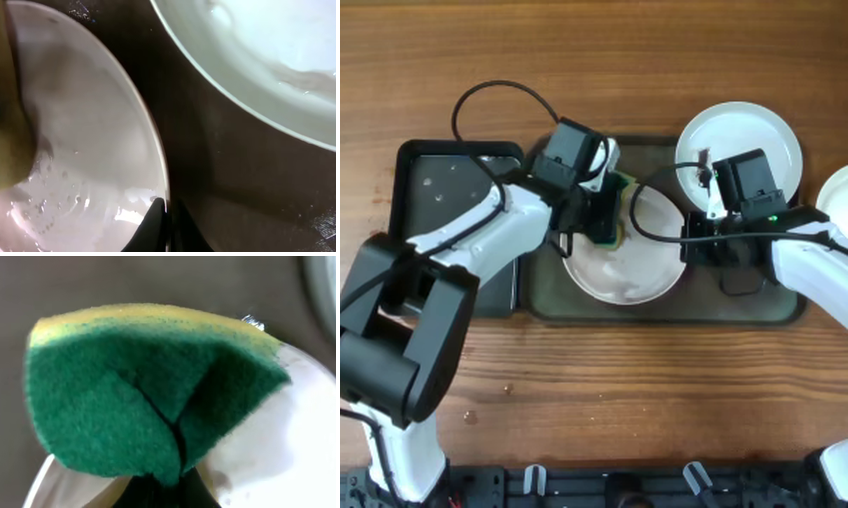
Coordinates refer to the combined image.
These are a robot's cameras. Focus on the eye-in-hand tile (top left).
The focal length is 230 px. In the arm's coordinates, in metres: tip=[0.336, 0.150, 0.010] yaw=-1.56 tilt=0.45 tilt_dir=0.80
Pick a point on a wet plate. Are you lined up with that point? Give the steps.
Wet plate: at (86, 140)
Going straight down, the gripper lands at: (179, 192)
Gap right in the image ≈ -0.050 m
Gap up in the image ≈ 0.024 m
Image right, in the arm's axes = (cos(yaw), sin(yaw)) = (cos(-1.56), sin(-1.56)) = (0.011, -1.000)
Image up, in the arm's axes = (-sin(yaw), cos(yaw)) = (1.000, 0.011)
Move = gap right · image right + gap up · image up = -0.050 · (0.011, -1.000) + 0.024 · (1.000, 0.011) = (0.023, 0.050) m
New position = tip + move = (0.336, 0.150) + (0.023, 0.050) = (0.359, 0.200) m
Distance to move = √(0.023² + 0.050²) = 0.055 m
Lined up (within 0.02 m)? 0.055 ≥ 0.02, so no
